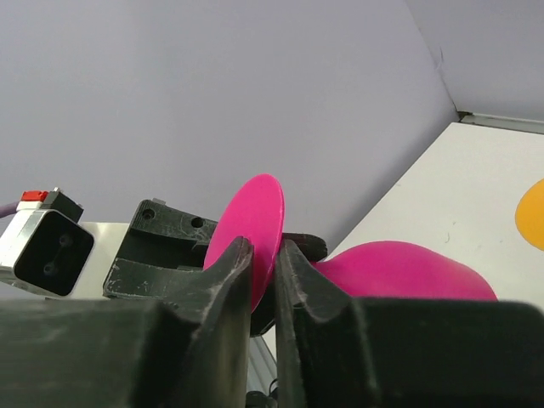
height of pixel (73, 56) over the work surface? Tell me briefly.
Its height is 63.8 cm.
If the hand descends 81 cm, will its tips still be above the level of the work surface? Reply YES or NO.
NO
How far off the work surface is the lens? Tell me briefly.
The camera is at 56.6 cm.
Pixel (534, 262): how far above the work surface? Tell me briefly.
Its height is 0.0 cm.
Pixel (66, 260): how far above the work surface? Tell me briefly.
It's 52.1 cm up.
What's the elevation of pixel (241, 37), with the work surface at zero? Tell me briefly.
It's 48.5 cm up.
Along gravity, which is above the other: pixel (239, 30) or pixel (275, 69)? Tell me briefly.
It's pixel (239, 30).
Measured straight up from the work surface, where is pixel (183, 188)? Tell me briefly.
It's 36.6 cm up.
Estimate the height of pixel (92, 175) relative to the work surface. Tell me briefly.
It's 50.0 cm up.
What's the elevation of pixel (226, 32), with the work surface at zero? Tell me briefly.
Its height is 50.7 cm.
